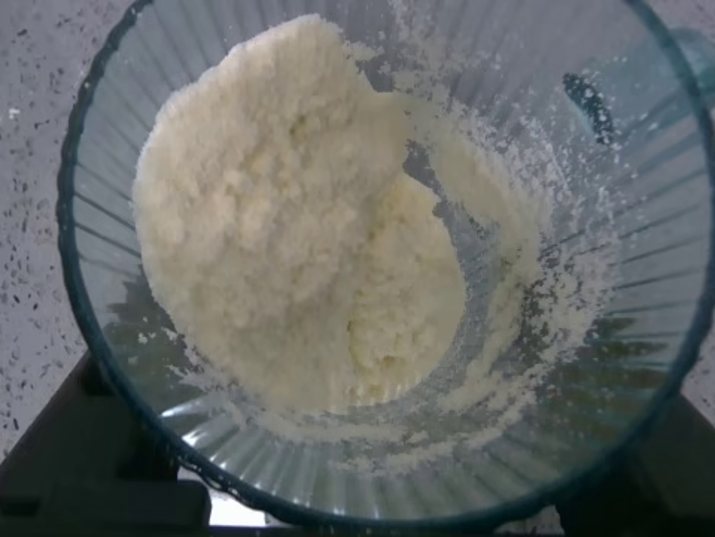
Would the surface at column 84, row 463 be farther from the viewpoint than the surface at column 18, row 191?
no
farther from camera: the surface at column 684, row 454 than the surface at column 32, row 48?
no
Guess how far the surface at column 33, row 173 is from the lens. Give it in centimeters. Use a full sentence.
The surface at column 33, row 173 sits 18.6 centimetres from the camera.
